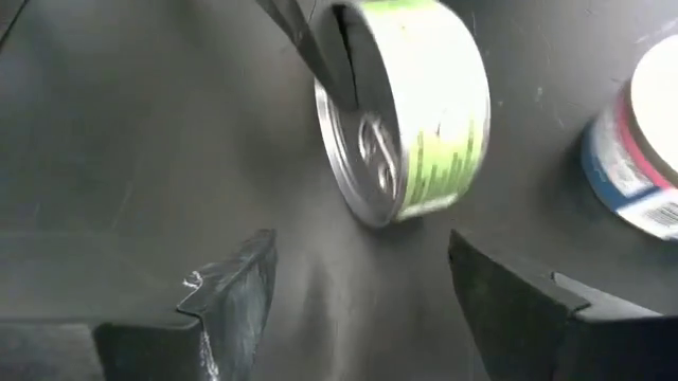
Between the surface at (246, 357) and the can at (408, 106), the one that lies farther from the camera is the can at (408, 106).
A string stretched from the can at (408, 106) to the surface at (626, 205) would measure 0.119 m.
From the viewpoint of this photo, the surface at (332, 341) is 0.147 m away.
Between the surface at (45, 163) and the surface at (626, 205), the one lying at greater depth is the surface at (45, 163).
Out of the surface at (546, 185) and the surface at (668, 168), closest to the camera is the surface at (668, 168).
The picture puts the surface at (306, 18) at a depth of 0.125 m.
